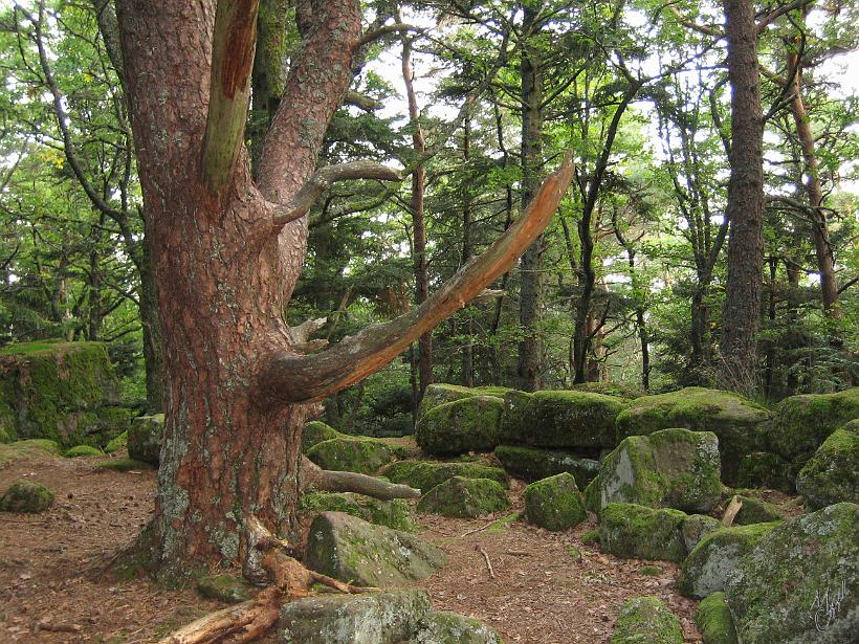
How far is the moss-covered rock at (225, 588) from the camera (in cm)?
355.9
